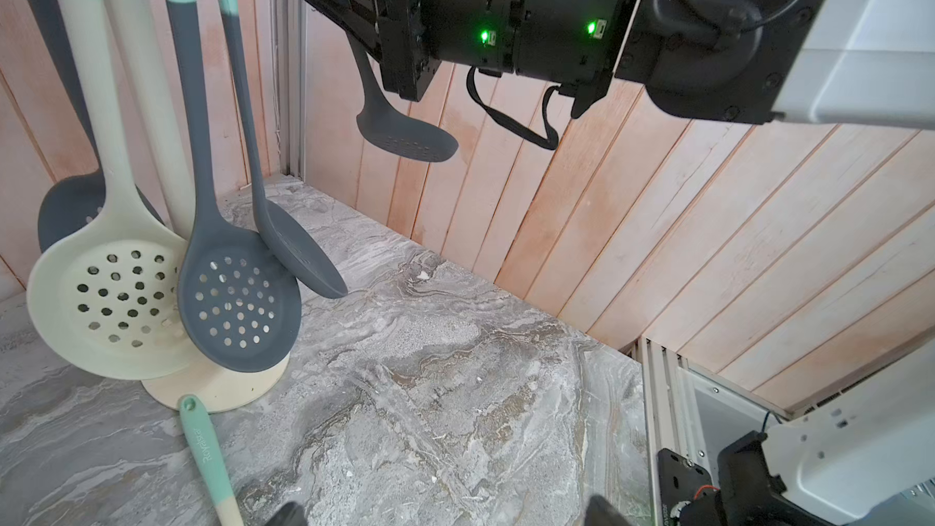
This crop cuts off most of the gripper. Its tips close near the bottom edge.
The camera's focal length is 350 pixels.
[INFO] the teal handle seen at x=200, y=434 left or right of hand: left
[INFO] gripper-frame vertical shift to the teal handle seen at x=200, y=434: down: 14.1cm
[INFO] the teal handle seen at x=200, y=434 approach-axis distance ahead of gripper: 17.0cm
